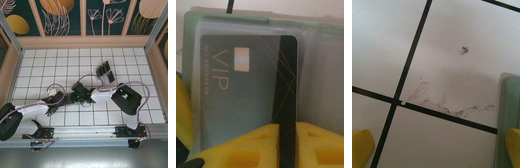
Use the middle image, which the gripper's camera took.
the glossy dark grey credit card at <242, 84>–the pale chip at <242, 59> distance:
11 mm
camera range to the glossy dark grey credit card at <242, 84>:
102 mm
the pale chip at <242, 59> length estimate:
11 mm
the pale chip at <242, 59> depth from viewpoint:
102 mm
